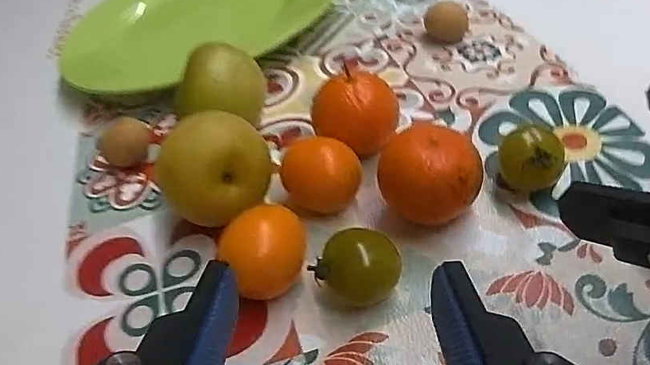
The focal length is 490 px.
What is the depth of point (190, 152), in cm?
18.5
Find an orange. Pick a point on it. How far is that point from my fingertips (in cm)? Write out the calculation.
Where the fingertips would meet: at (332, 276), depth ≈ 13.1 cm
Orange: at (262, 251), depth ≈ 16.7 cm
Ahead = object depth - fingertip depth = 16.7 - 13.1 = 3.6 cm
Right of the fingertips ≈ -2.5 cm
Down from the fingertips ≈ 0.1 cm
Total distance = sqrt(ahead^2 + right^2 + down^2) = sqrt(3.6^2 + (-2.5)^2 + 0.1^2) = 4.4 cm
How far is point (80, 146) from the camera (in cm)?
27.2
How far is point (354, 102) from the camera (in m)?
0.21
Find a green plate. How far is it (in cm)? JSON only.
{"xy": [200, 13], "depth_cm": 36.7}
